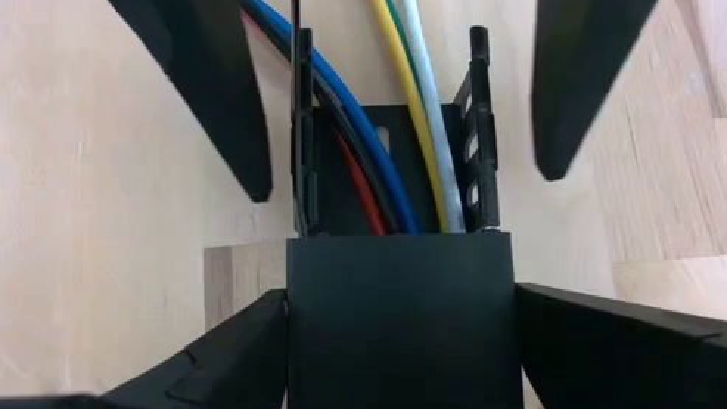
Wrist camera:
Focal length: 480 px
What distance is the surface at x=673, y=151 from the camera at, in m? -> around 0.16 metres
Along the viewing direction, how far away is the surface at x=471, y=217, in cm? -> around 14 centimetres
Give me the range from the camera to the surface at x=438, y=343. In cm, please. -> around 10 centimetres
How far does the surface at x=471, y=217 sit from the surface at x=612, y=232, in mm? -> around 52 millimetres
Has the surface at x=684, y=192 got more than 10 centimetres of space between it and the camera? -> yes
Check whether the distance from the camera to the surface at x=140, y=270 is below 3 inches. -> no
